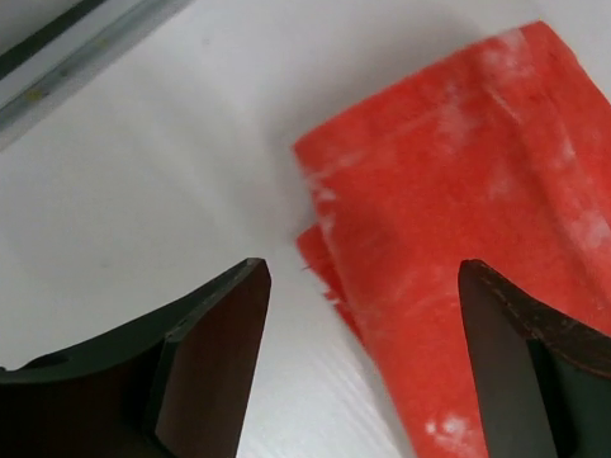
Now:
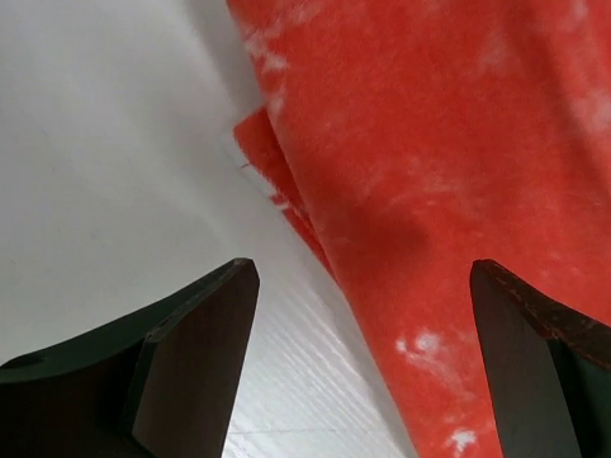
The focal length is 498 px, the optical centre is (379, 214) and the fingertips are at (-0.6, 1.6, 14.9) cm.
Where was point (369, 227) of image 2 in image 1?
[400, 323]
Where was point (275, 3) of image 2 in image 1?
[326, 153]
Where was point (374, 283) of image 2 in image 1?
[406, 371]
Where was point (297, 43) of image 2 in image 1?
[343, 181]
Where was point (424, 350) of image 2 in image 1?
[451, 433]
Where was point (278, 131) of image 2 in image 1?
[329, 244]
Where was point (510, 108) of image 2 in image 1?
[517, 227]
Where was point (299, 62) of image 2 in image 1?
[345, 194]
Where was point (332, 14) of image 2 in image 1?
[370, 159]
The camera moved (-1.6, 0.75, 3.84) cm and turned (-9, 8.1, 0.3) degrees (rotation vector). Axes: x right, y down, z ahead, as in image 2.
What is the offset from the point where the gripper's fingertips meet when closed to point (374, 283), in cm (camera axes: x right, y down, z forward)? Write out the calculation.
In image 1: (406, 371)
Lens distortion: small
Corrected for the turn = (406, 371) rotated by (9, -8.1, -0.3) degrees = (336, 289)
Shift in x = 336 - 374 = -38 px
Pixels from centre = 336 - 379 = -43 px
Depth = (focal length * move right - pixels from centre * move ahead) / shift = (498 * (-1.6) - (-43) * 3.84) / (-38) = (-796.8 - (-165.12)) / (-38) = -631.68 / (-38) = 16.6 cm
Right of the camera = (x - centre x) * depth / focal length = (374 - 379) * 16.6 / 498 = -0.2 cm
Down from the camera = (y - centre y) * depth / focal length = (283 - 214) * 16.6 / 498 = 2.3 cm
Offset = (right, down, depth) - fingertips = (-0.2, 2.3, 16.6) - (-0.6, 1.6, 14.9) = (0.4, 0.7, 1.7) cm
If I closed now, would that point be between the fingertips? maybe
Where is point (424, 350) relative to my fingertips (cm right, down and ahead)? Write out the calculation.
In image 1: (451, 433)
Lens distortion: small
Corrected for the turn = (451, 433) rotated by (9, -8.1, -0.3) degrees = (379, 343)
Shift in x = 379 - 424 = -45 px
Pixels from centre = 379 - 379 = 0 px
Depth = (focal length * move right - pixels from centre * move ahead) / shift = (498 * (-1.6) - 0 * 3.84) / (-45) = (-796.8 - 0) / (-45) = -796.8 / (-45) = 17.7 cm
Right of the camera = (x - centre x) * depth / focal length = (424 - 379) * 17.7 / 498 = 1.6 cm
Down from the camera = (y - centre y) * depth / focal length = (350 - 214) * 17.7 / 498 = 4.8 cm
Offset = (right, down, depth) - fingertips = (1.6, 4.8, 17.7) - (-0.6, 1.6, 14.9) = (2.2, 3.2, 2.8) cm
If I closed now, would that point be between the fingertips? no
